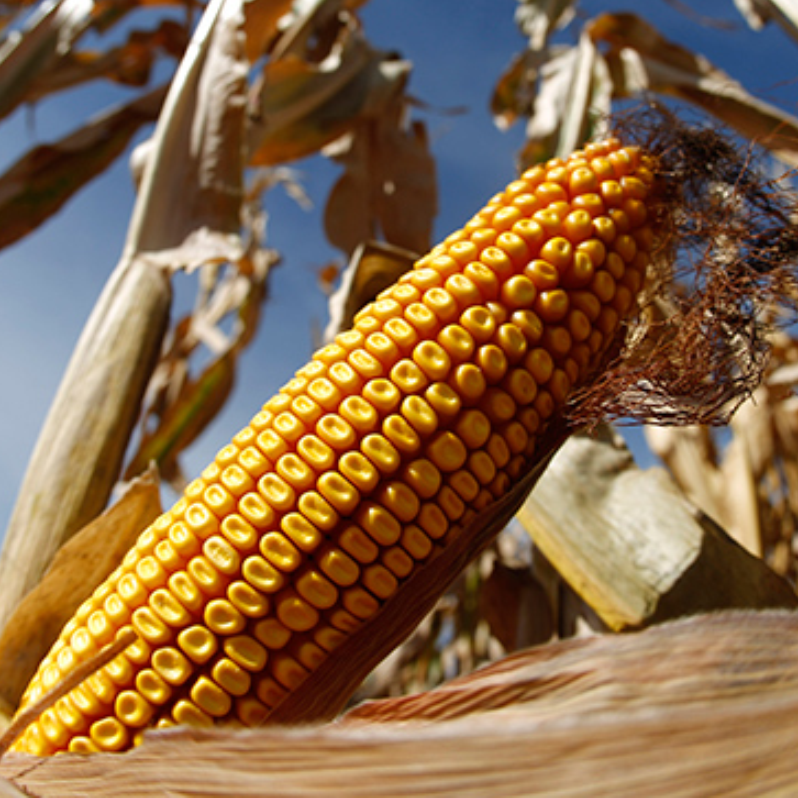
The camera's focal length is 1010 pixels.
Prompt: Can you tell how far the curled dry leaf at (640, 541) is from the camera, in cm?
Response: about 29.9 cm

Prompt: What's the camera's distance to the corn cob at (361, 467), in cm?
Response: about 23.0 cm

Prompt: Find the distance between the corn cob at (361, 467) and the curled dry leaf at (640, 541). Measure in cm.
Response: about 10.4 cm

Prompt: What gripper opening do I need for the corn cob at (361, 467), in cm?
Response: about 5.5 cm

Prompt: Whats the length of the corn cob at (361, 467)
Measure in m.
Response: about 0.196 m

